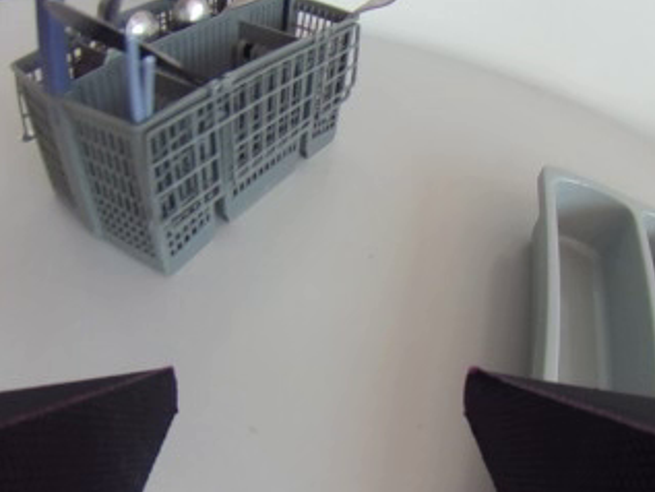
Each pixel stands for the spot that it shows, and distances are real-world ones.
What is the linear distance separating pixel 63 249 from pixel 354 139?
265 millimetres

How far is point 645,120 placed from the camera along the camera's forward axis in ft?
1.819

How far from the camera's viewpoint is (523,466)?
0.074 m

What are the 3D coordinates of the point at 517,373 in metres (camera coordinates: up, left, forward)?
(-0.079, -0.120, 0.271)

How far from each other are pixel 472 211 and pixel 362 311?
143 millimetres

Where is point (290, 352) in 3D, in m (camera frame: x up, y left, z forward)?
(-0.061, 0.022, 0.267)

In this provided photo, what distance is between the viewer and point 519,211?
382mm

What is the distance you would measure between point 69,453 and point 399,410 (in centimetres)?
21.6

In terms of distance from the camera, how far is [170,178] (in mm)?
255

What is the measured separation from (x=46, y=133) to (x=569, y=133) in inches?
21.03

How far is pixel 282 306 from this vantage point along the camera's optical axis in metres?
0.288

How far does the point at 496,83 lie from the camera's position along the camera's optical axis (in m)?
0.558

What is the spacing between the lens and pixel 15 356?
23.6 centimetres

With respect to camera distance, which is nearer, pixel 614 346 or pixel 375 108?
pixel 614 346

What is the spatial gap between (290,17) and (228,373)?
0.287m

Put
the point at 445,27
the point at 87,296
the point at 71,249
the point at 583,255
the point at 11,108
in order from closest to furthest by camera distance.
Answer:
1. the point at 87,296
2. the point at 71,249
3. the point at 583,255
4. the point at 11,108
5. the point at 445,27

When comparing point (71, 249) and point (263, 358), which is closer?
point (263, 358)

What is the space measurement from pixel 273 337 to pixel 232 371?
3.3 cm

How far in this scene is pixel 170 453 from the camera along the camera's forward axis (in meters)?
0.216

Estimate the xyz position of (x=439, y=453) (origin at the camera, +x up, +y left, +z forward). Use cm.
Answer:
(-11.2, -6.1, 23.3)

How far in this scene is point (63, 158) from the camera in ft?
0.875

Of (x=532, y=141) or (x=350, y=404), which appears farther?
(x=532, y=141)

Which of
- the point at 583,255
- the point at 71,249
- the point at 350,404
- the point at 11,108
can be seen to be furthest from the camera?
the point at 11,108
